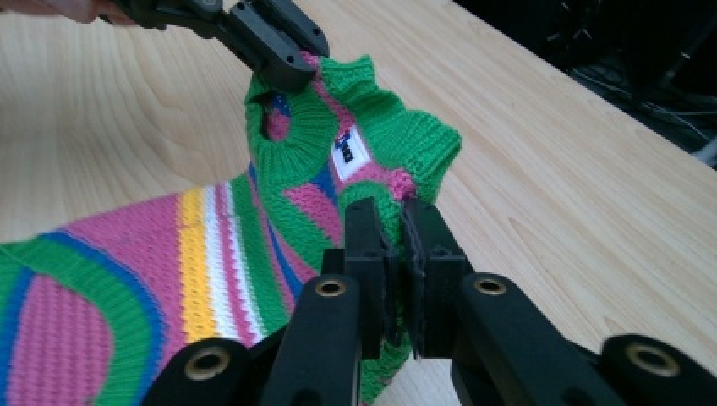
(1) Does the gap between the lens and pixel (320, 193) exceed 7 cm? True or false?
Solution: true
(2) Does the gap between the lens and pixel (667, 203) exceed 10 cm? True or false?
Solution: true
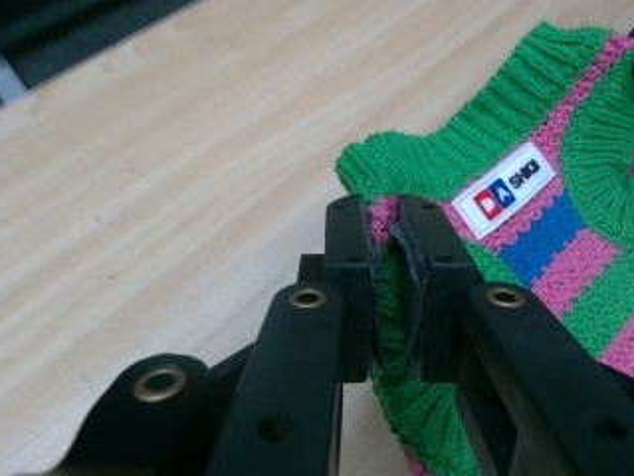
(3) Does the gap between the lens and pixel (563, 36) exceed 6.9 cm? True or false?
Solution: true
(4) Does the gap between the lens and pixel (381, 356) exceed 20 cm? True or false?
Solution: false
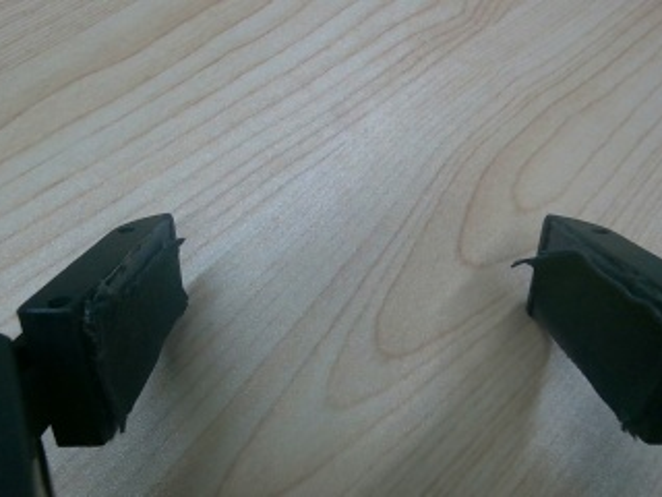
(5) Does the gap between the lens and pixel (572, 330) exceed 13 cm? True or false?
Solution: false
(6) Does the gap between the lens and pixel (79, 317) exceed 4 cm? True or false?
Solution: true
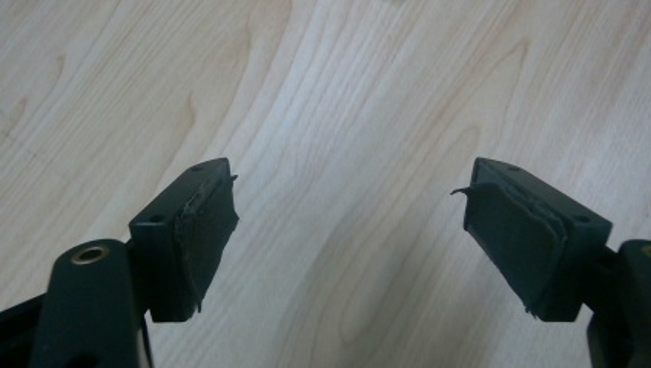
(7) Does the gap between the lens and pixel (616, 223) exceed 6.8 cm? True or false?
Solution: true
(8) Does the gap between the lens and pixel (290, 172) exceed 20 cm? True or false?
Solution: false
